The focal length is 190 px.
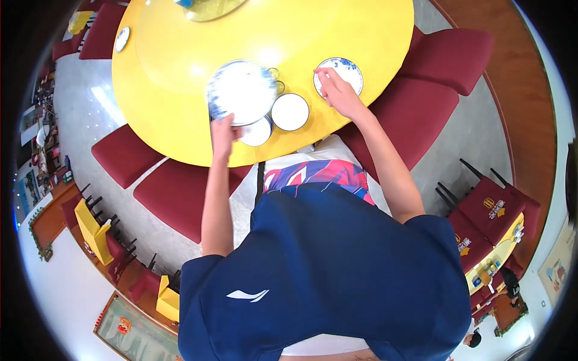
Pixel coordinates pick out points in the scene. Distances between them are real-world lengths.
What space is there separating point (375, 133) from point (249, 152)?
477 mm

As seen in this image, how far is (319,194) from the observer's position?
0.349 m

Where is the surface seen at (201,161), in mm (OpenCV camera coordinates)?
(-443, -107, 757)

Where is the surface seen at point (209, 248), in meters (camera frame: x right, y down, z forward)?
(-0.210, 0.149, 0.378)

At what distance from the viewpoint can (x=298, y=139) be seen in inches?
25.78

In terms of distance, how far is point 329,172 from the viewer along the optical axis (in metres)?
0.477

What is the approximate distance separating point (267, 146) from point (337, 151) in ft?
0.819

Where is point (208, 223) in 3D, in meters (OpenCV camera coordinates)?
(-0.214, 0.091, 0.395)

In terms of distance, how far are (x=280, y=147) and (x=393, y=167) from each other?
43.3 cm

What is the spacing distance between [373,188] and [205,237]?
19.79 inches

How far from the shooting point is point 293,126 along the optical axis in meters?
0.542

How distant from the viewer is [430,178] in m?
1.438

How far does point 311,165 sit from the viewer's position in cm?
52.0

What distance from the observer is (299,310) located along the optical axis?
152 millimetres

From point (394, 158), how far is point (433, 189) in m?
1.647

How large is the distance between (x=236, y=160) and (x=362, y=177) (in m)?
0.466

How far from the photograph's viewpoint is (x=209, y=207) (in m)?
0.403

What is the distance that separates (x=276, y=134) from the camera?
640 millimetres
